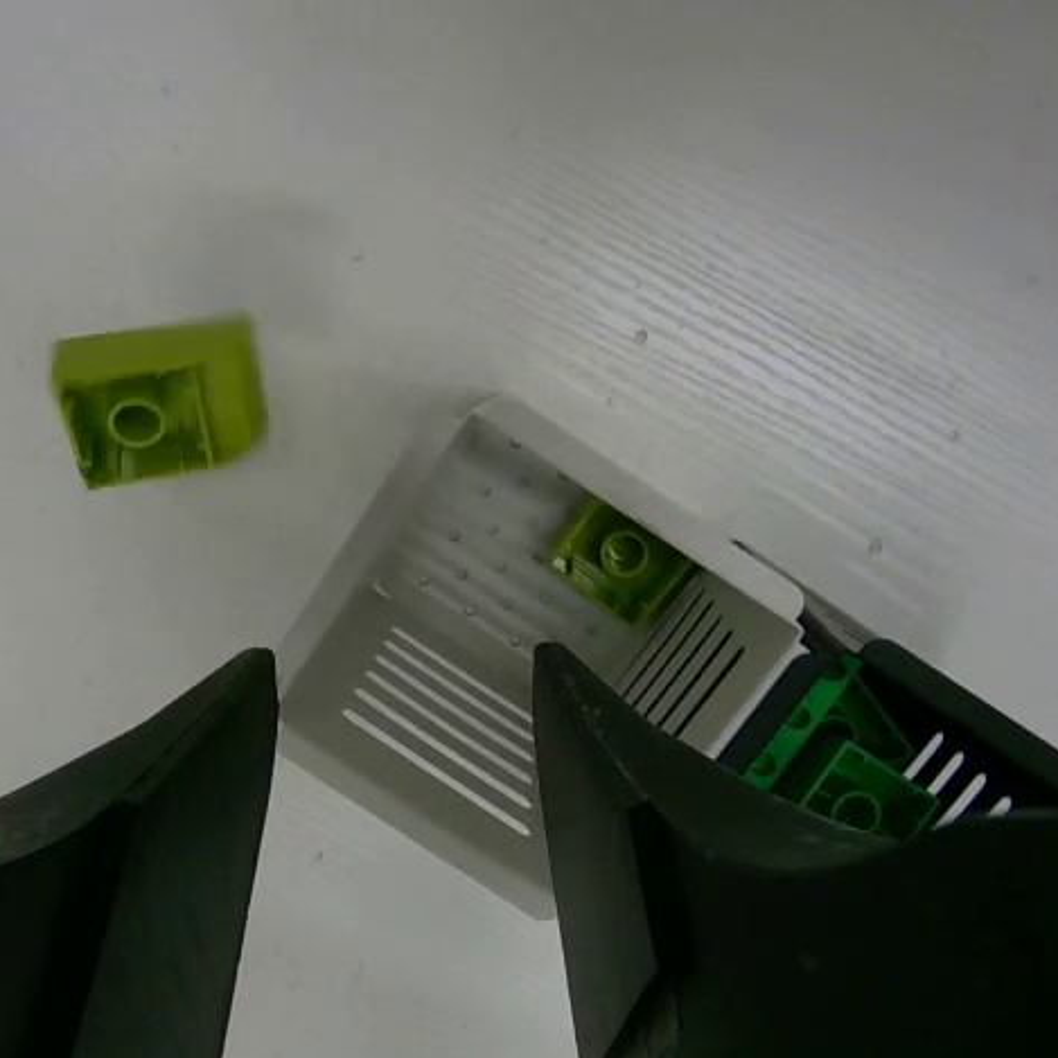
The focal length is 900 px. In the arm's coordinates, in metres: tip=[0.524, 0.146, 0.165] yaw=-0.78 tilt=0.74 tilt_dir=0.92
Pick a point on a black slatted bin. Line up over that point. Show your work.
Black slatted bin: at (1029, 779)
Where the gripper would land: (467, 550)
Offset right in the picture ≈ 0.116 m
Offset up in the picture ≈ -0.029 m
Picture right, in the arm's axes = (cos(yaw), sin(yaw)) = (cos(-0.78), sin(-0.78)) = (0.711, -0.703)
Picture up, in the arm's axes = (-sin(yaw), cos(yaw)) = (0.703, 0.711)
Move = offset right * picture right + offset up * picture up = 0.116 * (0.711, -0.703) + (-0.029) * (0.703, 0.711) = (0.062, -0.102) m
Target = tip + move = (0.524, 0.146) + (0.062, -0.102) = (0.586, 0.044) m
Length of the move = sqrt(0.062^2 + (-0.102)^2) = 0.119 m
Lined up before moving (within 0.02 m)? 0.119 >= 0.02, so no
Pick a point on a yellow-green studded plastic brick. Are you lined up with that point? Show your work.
Yellow-green studded plastic brick: at (161, 402)
Where the gripper would land: (467, 550)
Offset right in the picture ≈ -0.066 m
Offset up in the picture ≈ 0.045 m
Picture right, in the arm's axes = (cos(yaw), sin(yaw)) = (cos(-0.78), sin(-0.78)) = (0.711, -0.703)
Picture up, in the arm's axes = (-sin(yaw), cos(yaw)) = (0.703, 0.711)
Move = offset right * picture right + offset up * picture up = -0.066 * (0.711, -0.703) + 0.045 * (0.703, 0.711) = (-0.015, 0.078) m
Target = tip + move = (0.524, 0.146) + (-0.015, 0.078) = (0.509, 0.224) m
Length of the move = sqrt((-0.015)^2 + 0.078^2) = 0.079 m
Lined up (within 0.02 m)? 0.079 >= 0.02, so no
